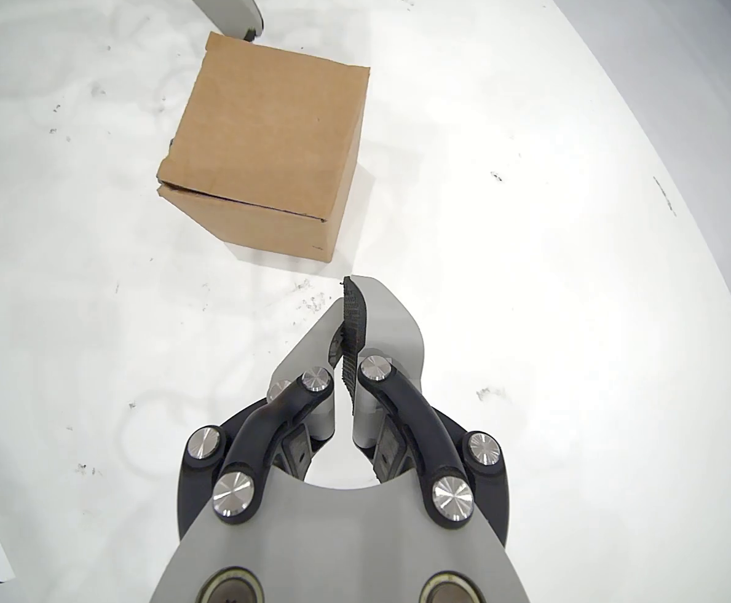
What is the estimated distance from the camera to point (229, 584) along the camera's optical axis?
0.05m

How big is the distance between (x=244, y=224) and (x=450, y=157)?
16.4 cm

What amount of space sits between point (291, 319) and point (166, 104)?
19.3 cm

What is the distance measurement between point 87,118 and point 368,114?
0.712 ft

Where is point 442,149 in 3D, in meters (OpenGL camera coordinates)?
(0.056, 0.117, -0.226)

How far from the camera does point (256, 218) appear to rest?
13.8 centimetres

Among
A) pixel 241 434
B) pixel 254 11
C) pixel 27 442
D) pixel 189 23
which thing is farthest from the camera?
pixel 189 23

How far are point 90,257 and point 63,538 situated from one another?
0.627ft

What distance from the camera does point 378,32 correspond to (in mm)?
232

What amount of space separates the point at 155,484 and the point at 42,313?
0.469ft

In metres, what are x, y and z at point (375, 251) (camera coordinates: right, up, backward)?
(0.004, 0.036, -0.215)

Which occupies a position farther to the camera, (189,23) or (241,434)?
(189,23)

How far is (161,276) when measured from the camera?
201 millimetres

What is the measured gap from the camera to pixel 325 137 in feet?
0.43

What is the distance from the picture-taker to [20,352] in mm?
188

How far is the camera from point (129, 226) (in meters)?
0.20

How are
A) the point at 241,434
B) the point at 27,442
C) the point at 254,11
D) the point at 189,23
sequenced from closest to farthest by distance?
the point at 241,434
the point at 254,11
the point at 27,442
the point at 189,23

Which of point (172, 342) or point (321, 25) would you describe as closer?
point (172, 342)

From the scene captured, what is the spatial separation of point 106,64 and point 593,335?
43.7 centimetres

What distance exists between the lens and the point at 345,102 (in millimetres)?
132

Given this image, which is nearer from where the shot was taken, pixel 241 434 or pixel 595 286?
pixel 241 434

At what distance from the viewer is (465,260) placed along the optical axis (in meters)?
0.22

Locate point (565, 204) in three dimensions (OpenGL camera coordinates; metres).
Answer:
(0.155, 0.075, -0.230)
